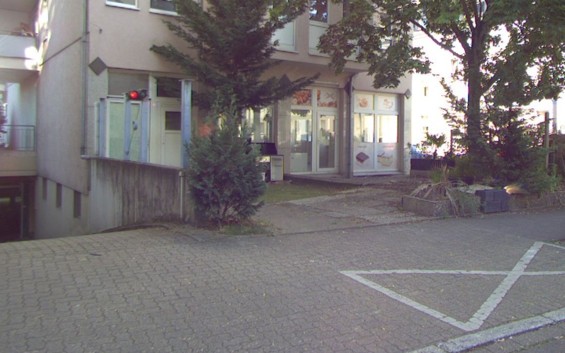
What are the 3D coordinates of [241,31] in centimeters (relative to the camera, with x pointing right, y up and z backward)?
(-100, 341, -1245)

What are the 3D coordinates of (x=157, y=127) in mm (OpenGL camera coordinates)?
(-3517, 1364, -14872)

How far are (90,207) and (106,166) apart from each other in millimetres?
1841

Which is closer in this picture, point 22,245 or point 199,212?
point 199,212

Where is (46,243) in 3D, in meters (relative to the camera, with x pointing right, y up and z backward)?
(-7.40, -2.00, -17.12)

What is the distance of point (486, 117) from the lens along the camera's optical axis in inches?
423

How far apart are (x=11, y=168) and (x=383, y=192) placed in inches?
613

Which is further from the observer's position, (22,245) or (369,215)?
(22,245)

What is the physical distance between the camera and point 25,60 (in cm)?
1996

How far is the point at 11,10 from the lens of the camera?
869 inches

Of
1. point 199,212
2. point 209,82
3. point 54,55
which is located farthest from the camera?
point 54,55

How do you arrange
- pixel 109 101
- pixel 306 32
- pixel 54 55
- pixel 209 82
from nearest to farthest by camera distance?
1. pixel 209 82
2. pixel 109 101
3. pixel 306 32
4. pixel 54 55

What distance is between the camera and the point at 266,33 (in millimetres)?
13647

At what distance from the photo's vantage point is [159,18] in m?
14.4

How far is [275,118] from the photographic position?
17.0 m

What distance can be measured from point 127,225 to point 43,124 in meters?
11.6

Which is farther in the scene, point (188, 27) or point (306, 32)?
point (306, 32)

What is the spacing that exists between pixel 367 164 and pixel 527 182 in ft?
31.2

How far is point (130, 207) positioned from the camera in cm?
1078

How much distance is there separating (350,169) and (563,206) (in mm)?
8571

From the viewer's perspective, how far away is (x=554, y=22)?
9516 mm

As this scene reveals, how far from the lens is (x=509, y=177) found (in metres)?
10.5

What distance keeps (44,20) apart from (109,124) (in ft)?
25.4
